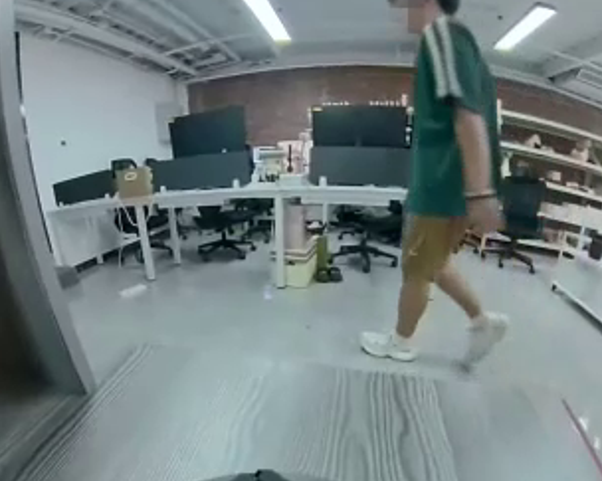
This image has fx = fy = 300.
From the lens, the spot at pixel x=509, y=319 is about 186.9 centimetres away.
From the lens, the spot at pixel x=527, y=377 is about 125.3 centimetres away.
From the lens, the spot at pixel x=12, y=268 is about 15.6 centimetres away.
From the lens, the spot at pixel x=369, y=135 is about 198.7 centimetres away.
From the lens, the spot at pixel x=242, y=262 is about 286.0 centimetres away.
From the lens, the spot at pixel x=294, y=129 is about 442.7 centimetres away.
